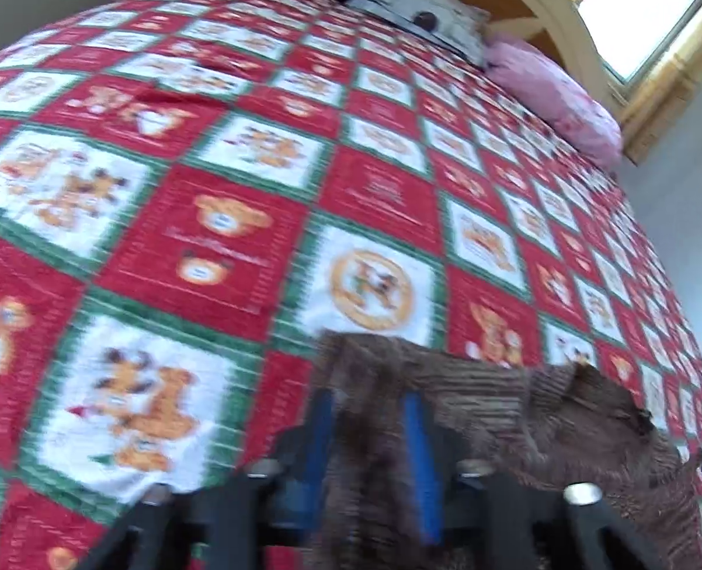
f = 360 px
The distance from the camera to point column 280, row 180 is 22 cm.
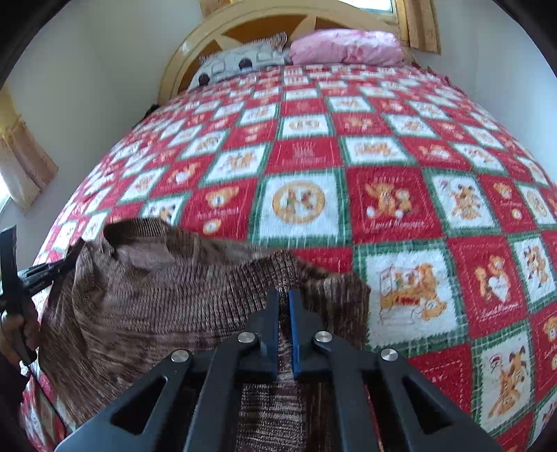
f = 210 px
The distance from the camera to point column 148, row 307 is 16 cm.
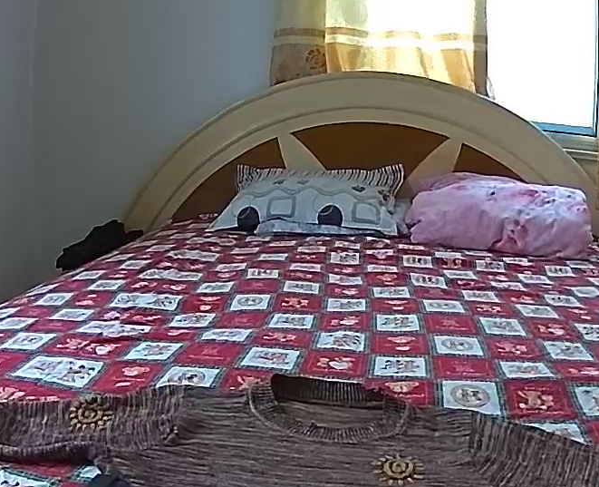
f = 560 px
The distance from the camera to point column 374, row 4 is 193 cm.
